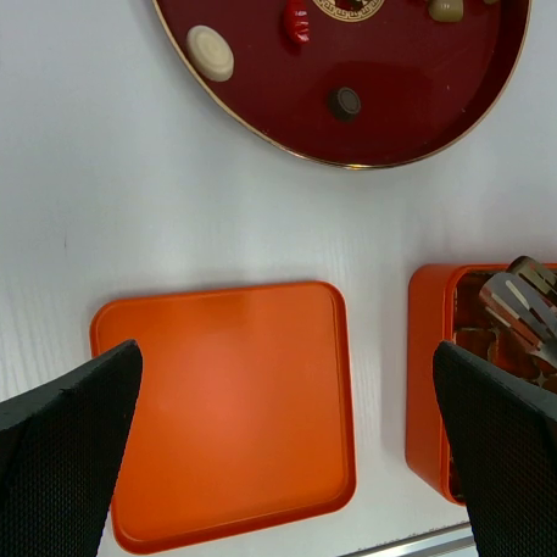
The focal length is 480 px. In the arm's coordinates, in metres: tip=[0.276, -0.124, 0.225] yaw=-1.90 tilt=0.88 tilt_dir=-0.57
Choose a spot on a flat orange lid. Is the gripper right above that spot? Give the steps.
Flat orange lid: at (223, 402)
Where the gripper would land: (210, 312)
Error right in the image ≈ 0.010 m
Error up in the image ≈ -0.069 m
Image right, in the arm's axes = (cos(yaw), sin(yaw)) = (cos(-1.90), sin(-1.90)) = (-0.323, -0.946)
Image up, in the arm's axes = (-sin(yaw), cos(yaw)) = (0.946, -0.323)
Move = error right × image right + error up × image up = 0.010 × (-0.323, -0.946) + (-0.069) × (0.946, -0.323) = (-0.069, 0.013) m
New position = tip + move = (0.276, -0.124) + (-0.069, 0.013) = (0.207, -0.111) m
Length of the move = √((-0.069)² + 0.013²) = 0.070 m
Lined up (within 0.02 m)? 0.070 ≥ 0.02, so no
